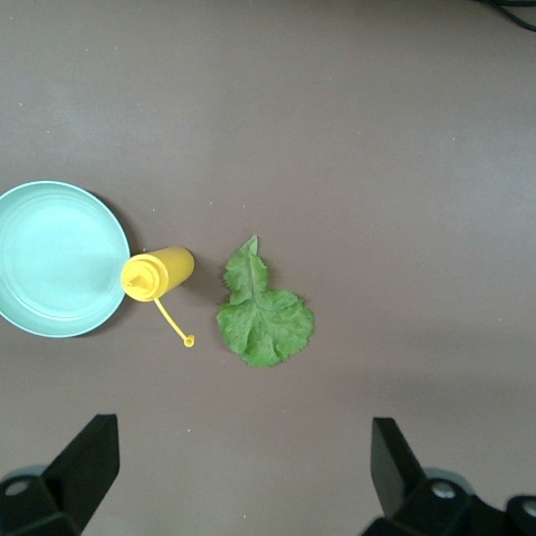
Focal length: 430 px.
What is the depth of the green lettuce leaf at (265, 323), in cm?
56.4
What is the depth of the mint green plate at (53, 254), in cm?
55.4
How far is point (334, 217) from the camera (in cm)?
55.3
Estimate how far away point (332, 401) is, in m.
0.586
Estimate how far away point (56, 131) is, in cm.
54.2
